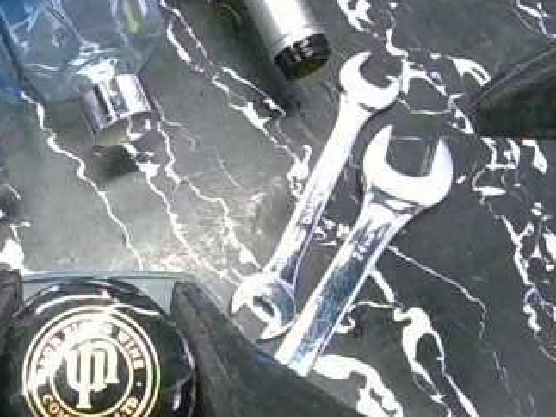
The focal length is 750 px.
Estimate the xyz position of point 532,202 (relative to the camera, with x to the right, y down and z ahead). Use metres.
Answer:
(0.131, -0.003, 0.435)

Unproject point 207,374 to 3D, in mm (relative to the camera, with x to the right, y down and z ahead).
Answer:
(-10, 22, 100)

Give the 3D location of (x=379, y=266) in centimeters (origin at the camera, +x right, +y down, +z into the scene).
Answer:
(5.0, 3.0, 40.7)

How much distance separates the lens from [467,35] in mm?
459

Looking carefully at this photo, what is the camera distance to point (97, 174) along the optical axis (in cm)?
39.2

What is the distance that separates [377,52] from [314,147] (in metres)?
0.070

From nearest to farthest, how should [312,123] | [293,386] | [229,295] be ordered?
[293,386] < [229,295] < [312,123]

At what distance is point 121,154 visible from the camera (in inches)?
15.68

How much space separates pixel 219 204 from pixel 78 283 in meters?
0.298

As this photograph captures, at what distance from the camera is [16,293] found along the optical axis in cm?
12.9

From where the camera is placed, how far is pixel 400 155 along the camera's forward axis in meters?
0.425

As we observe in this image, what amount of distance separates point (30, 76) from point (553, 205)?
0.935 feet

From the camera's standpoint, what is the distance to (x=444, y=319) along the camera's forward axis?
407 millimetres

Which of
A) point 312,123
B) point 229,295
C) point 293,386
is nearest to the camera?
point 293,386

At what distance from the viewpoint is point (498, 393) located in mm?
401

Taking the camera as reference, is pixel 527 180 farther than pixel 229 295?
Yes

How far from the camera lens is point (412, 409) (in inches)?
15.36

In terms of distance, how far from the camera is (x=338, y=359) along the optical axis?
15.33 inches

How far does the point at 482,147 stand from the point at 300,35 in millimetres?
126

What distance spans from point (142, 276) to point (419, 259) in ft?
0.477

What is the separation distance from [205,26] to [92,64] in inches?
4.18

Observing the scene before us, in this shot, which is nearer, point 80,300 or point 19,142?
point 80,300

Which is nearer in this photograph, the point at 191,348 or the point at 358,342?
the point at 191,348
